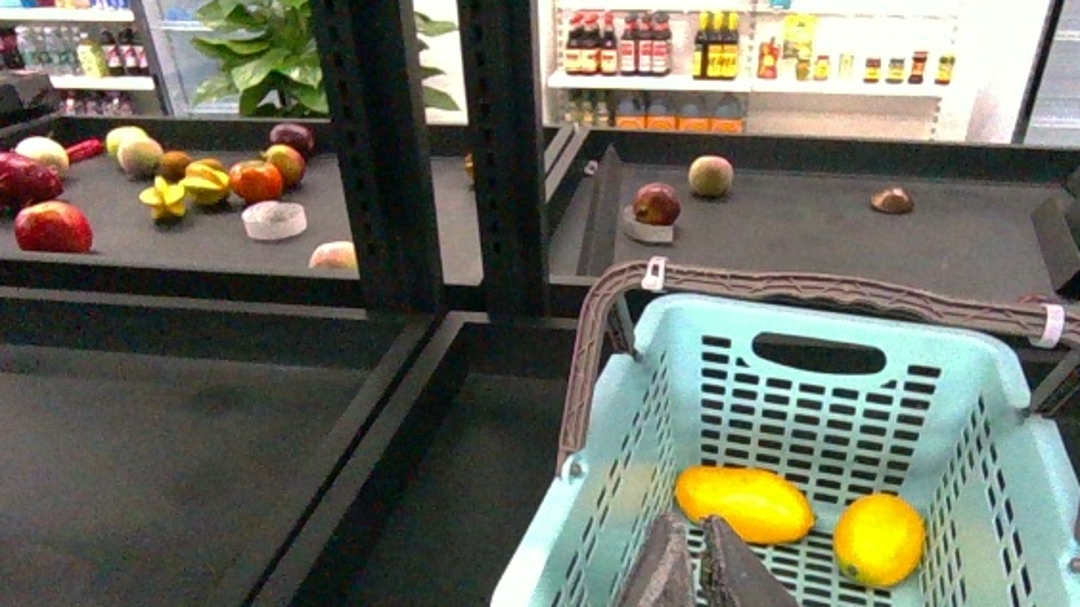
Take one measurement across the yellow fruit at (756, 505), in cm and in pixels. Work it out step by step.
Actual span ≈ 11.3 cm
Opposite edges: (677, 502), (811, 508)
Span in pixels = √((811 - 677)² + (508 - 502)²) = 134 px
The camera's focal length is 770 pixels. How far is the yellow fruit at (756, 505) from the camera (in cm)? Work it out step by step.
Depth = focal length · actual span / span in pixels = 770 · 11.3 / 134 = 64.9 cm
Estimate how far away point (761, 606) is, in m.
0.079
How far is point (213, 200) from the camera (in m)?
1.383
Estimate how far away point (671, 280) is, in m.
0.428
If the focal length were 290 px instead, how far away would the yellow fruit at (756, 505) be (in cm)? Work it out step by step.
Depth = focal length · actual span / span in pixels = 290 · 11.3 / 134 = 24.5 cm
